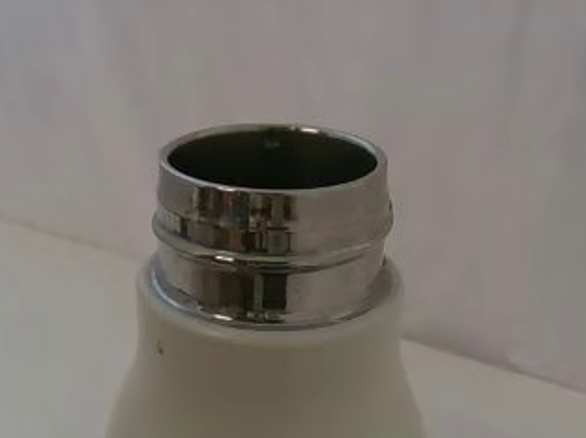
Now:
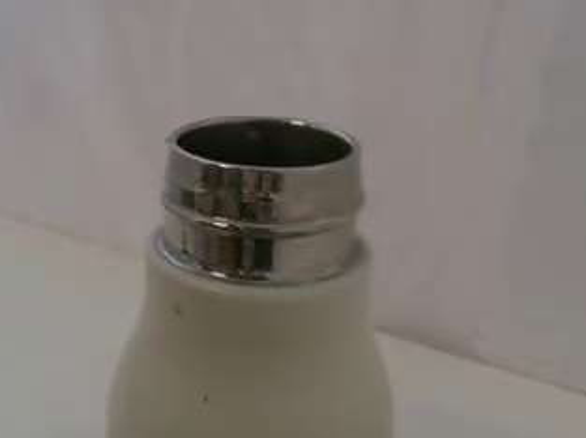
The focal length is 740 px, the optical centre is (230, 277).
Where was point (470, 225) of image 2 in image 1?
[501, 228]
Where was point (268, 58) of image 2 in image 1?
[282, 53]
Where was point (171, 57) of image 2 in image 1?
[179, 53]
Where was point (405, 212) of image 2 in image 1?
[430, 214]
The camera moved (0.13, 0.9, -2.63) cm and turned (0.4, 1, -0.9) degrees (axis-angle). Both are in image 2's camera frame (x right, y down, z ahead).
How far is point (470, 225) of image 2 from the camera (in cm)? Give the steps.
Same point in image 1: (501, 228)
Lens distortion: small
Corrected for the turn = (501, 228) rotated by (-0.4, -1, 0.9) degrees = (487, 238)
Parallax in x = 487 - 470 = 17 px
Pixels from centre = 487 - 230 = 257 px
Depth = (focal length * move right - pixels from centre * move ahead) / parallax = (740 * 0.13 - 257 * (-2.63)) / 17 = (96.2 - (-675.91)) / 17 = 772.11 / 17 = 45.4 cm
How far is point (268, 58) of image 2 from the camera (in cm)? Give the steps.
Same point in image 1: (282, 53)
Lens distortion: small
Corrected for the turn = (282, 53) rotated by (-0.4, -1, 0.9) degrees = (272, 60)
Parallax in x = 272 - 268 = 4 px, too small to triangulate
Depth: about 48.0 cm
